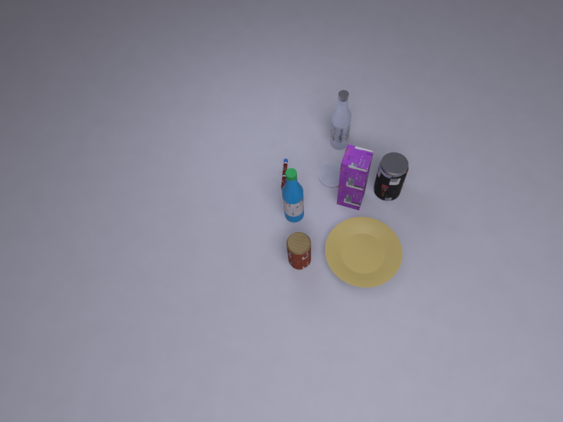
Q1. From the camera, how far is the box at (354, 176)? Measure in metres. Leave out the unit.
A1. 1.18

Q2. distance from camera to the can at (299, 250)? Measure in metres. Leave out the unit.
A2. 1.15

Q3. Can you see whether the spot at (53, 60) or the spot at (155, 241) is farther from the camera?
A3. spot at (53, 60)

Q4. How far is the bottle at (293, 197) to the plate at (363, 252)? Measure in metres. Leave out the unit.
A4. 0.27

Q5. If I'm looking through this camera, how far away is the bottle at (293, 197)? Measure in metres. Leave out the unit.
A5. 1.19

